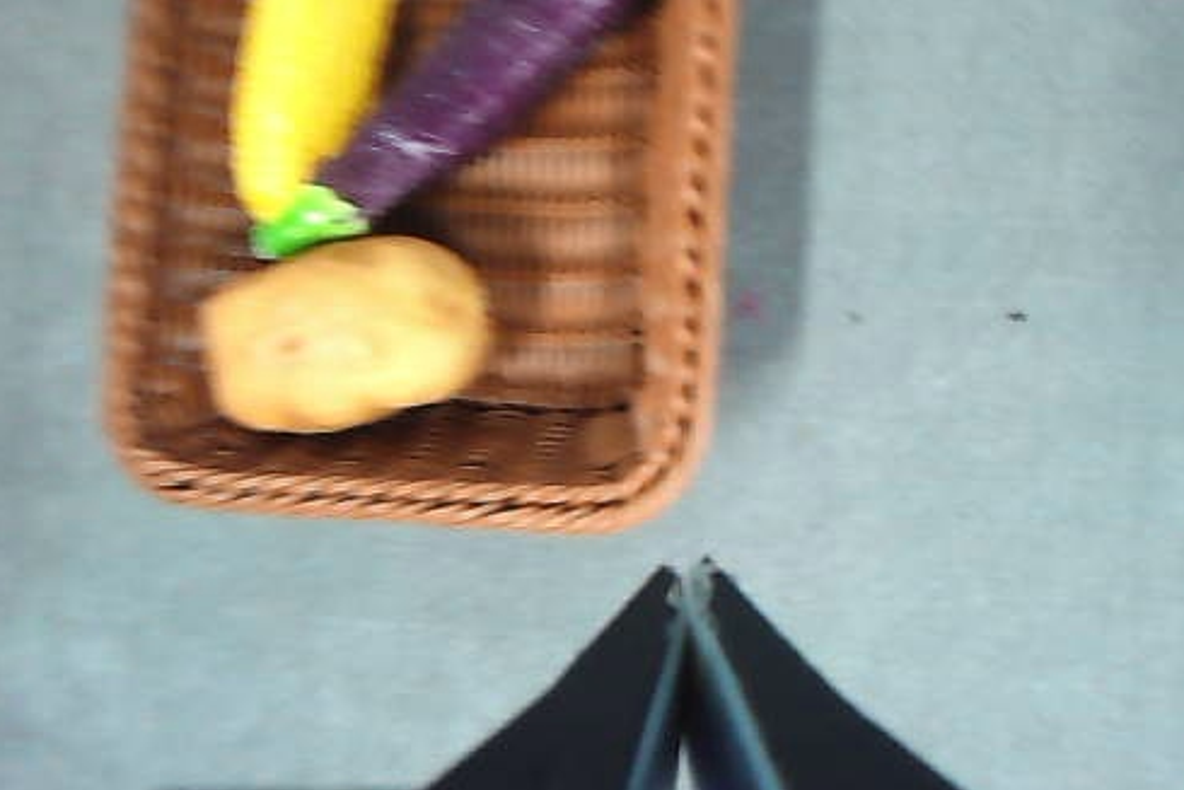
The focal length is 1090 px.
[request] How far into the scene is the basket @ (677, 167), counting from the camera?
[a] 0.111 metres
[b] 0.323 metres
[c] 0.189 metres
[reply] b
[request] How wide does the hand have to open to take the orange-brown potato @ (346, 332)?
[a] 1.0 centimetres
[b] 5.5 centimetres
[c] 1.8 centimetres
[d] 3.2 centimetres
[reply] b
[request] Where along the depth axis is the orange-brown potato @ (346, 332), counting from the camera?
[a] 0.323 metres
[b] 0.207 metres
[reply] a
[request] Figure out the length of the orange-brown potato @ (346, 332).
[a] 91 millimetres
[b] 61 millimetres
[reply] a
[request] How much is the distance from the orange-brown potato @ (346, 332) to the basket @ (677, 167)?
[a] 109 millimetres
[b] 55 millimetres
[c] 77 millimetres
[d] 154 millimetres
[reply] a
